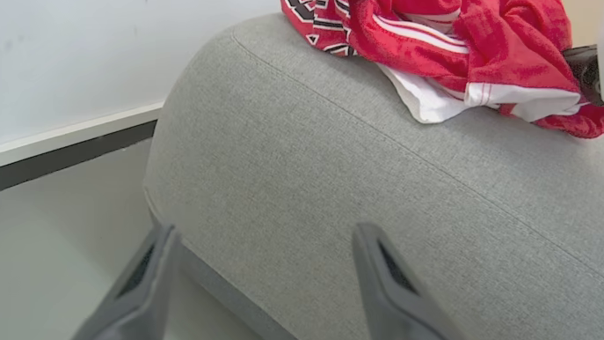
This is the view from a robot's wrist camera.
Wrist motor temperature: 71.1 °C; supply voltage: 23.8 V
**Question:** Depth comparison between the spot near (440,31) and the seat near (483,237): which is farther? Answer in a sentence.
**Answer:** Comparing the seat near (483,237) and the spot near (440,31), the more distant object is the spot near (440,31).

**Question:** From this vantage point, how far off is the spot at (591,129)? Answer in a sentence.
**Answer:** The camera is separated from the spot at (591,129) by 41.5 centimeters.

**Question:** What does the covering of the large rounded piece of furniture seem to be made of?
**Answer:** Woven fabric

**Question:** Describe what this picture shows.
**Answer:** A gripper's two fingers are in front of a rounded grey upholstered piece of furniture with red and white clothing lying on top, next to a pale wall.

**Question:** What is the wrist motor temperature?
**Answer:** The wrist motor temperature is 71.1 °C.

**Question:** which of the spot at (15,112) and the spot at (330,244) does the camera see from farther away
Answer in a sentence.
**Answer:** Between the spot at (15,112) and the spot at (330,244), the one lying at greater depth is the spot at (15,112).

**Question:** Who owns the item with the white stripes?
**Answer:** I can't tell from the photo who owns it.

